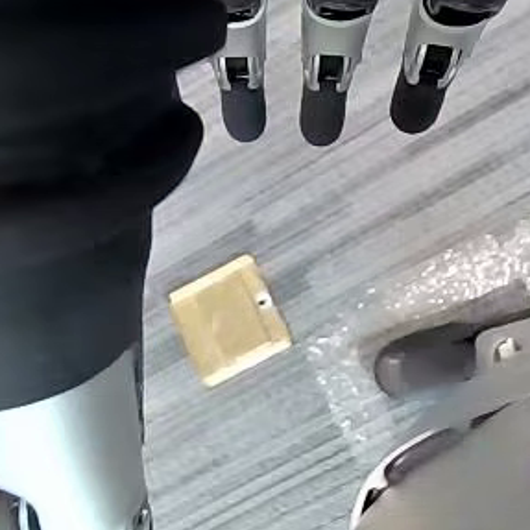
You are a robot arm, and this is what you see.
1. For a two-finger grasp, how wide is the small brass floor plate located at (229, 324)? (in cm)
About 11.0 cm.
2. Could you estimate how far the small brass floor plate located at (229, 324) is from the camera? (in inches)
Depth: 24.4 in.
